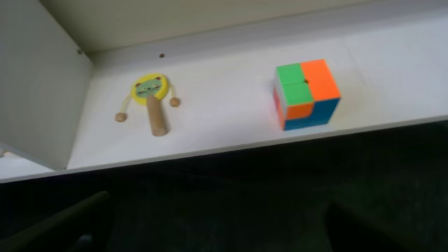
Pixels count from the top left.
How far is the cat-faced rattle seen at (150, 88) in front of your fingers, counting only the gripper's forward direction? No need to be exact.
22 centimeters.
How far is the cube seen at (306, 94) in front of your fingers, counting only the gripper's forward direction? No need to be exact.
14 centimeters.
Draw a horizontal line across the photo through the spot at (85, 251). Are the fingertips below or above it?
Above.
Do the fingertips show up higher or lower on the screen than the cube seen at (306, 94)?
Lower.
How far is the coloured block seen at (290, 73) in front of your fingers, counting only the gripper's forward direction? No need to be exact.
16 centimeters.
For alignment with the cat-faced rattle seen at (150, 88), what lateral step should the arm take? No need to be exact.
Left 10 centimeters.
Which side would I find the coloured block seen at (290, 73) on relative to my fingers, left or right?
Right.
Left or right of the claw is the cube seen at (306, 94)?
Right.
